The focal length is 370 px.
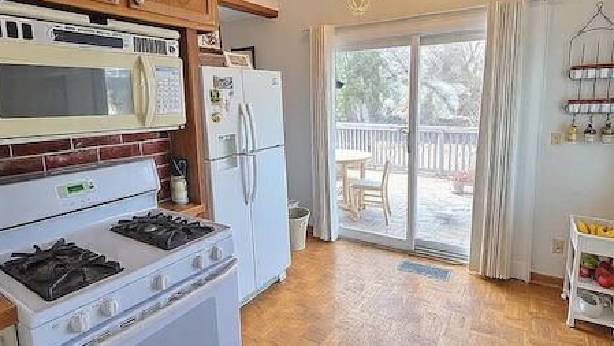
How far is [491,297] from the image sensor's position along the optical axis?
2.64m

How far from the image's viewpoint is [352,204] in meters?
3.78

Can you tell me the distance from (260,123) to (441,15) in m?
1.64

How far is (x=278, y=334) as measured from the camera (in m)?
2.36

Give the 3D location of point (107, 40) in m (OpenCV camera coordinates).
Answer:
(-0.79, -0.53, 1.46)

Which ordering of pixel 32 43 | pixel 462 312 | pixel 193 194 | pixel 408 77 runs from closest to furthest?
pixel 32 43, pixel 193 194, pixel 462 312, pixel 408 77

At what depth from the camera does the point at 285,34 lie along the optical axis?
3569mm

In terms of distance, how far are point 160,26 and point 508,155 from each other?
2398 millimetres

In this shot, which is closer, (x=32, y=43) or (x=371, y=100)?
(x=32, y=43)

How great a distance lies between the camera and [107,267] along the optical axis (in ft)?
4.15

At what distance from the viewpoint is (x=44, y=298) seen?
43.6 inches

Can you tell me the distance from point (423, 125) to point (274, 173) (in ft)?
4.52

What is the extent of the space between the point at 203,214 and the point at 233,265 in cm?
61

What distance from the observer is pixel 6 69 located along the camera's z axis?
1214 millimetres

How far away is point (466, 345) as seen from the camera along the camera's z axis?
7.17 ft

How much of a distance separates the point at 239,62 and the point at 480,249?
233 cm

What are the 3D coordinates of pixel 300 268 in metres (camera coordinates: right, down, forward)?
(-0.05, 0.80, 3.18)

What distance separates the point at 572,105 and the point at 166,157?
2.63 metres

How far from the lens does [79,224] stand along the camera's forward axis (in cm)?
165

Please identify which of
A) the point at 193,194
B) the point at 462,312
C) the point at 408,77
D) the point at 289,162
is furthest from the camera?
the point at 289,162

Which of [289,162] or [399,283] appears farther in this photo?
[289,162]

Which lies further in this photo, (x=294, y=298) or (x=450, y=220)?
(x=450, y=220)

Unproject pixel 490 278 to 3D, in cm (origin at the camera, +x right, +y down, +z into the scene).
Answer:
(144, 82, 288)
